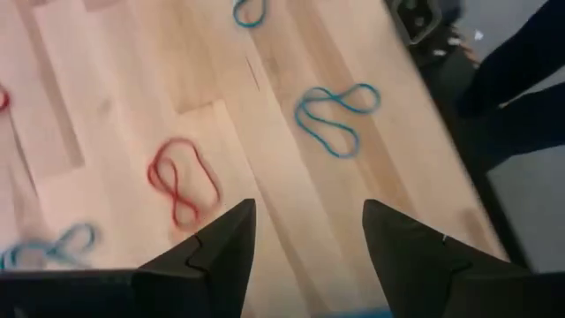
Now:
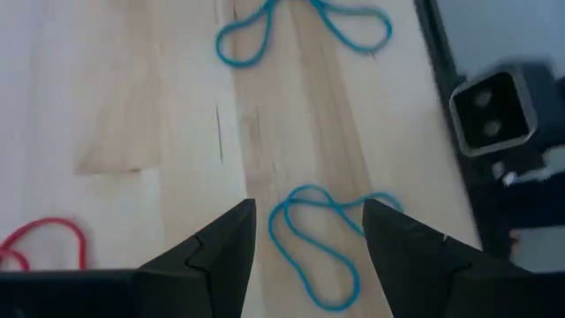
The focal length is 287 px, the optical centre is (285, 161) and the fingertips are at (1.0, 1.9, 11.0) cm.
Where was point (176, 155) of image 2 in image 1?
[230, 90]
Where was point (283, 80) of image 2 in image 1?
[282, 28]
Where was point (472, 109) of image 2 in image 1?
[407, 12]
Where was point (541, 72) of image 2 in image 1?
out of view
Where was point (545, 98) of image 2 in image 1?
out of view
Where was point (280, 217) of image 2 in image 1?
[301, 111]
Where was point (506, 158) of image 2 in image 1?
[434, 38]
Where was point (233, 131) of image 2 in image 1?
[260, 68]
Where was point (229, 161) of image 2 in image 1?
[262, 88]
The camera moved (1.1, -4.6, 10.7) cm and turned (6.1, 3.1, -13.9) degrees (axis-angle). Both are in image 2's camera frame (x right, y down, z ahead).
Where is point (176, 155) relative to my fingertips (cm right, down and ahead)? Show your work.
Match in image 1: (230, 90)
Lens distortion: small
With the camera's turn undone = (230, 90) rotated by (-6.1, -3.1, 13.9) degrees = (230, 108)
Parallax in x = 230 - 176 = 54 px
Pixels from centre = 230 - 285 = -55 px
Depth = (focal length × move right - pixels from centre × move ahead) / parallax = (287 × 1.1 - (-55) × 10.7) / 54 = (315.7 - (-588.5)) / 54 = 904.2 / 54 = 16.7 cm
Right of the camera = (x - centre x) × depth / focal length = (176 - 285) × 16.7 / 287 = -6.3 cm
Down from the camera = (y - centre y) × depth / focal length = (155 - 161) × 16.7 / 287 = -0.3 cm
From the fingertips = (right, down, depth) - fingertips = (-6.3, -0.3, 16.7) - (1.0, 1.9, 11.0) = (-7.3, -2.2, 5.7) cm
Would closing now pinch that exact spot? no
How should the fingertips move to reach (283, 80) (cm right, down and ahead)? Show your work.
Match in image 1: (282, 28)
Lens distortion: small
With the camera's turn undone = (282, 28) rotated by (-6.1, -3.1, 13.9) degrees = (294, 64)
Parallax in y = 64 - 80 = -16 px
Pixels from centre = 64 - 161 = -97 px
Depth = (focal length × move down - pixels from centre × move ahead) / parallax = (287 × (-4.6) - (-97) × 10.7) / (-16) = (-1320.2 - (-1037.9)) / (-16) = -282.3 / (-16) = 17.6 cm
Right of the camera = (x - centre x) × depth / focal length = (283 - 285) × 17.6 / 287 = -0.1 cm
Down from the camera = (y - centre y) × depth / focal length = (80 - 161) × 17.6 / 287 = -5.0 cm
From the fingertips = (right, down, depth) - fingertips = (-0.1, -5.0, 17.6) - (1.0, 1.9, 11.0) = (-1.1, -6.9, 6.6) cm
Would closing now pinch that exact spot? no
